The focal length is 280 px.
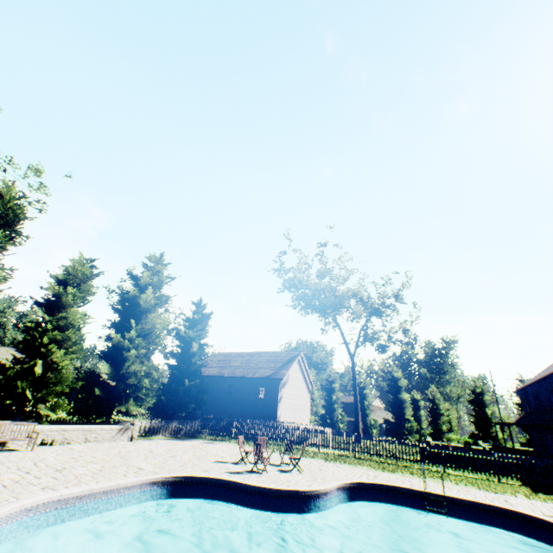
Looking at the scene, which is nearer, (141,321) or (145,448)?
(145,448)

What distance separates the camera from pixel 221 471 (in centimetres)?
1141

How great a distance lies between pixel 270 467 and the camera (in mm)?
12906

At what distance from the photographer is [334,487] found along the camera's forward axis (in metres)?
10.9

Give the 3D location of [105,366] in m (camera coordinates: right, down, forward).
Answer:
(-11.25, 5.95, 18.23)

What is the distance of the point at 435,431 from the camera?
40406mm

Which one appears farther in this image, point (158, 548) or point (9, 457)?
point (9, 457)

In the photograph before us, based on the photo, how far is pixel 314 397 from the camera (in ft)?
235

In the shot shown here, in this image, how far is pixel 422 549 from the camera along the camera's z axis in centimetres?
1064

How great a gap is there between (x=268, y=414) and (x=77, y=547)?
2838 centimetres

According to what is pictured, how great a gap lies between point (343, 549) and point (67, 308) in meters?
18.6

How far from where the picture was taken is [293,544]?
9.16 metres

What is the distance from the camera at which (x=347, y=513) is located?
11.1 meters

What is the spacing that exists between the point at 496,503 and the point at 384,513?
13.7 ft

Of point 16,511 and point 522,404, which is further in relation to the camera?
point 522,404

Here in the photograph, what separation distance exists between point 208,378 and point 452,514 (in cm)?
3461

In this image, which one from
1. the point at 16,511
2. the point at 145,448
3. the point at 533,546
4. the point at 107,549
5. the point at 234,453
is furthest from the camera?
the point at 234,453

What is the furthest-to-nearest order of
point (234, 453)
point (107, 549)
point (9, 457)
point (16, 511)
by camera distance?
1. point (234, 453)
2. point (9, 457)
3. point (107, 549)
4. point (16, 511)

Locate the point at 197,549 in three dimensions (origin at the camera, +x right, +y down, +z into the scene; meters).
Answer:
(-2.71, 9.39, 9.49)

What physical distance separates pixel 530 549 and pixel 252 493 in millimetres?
9440

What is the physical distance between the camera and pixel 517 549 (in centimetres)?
947

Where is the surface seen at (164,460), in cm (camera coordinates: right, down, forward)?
(-504, 826, 1245)

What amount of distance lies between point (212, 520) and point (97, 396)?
12.3 meters
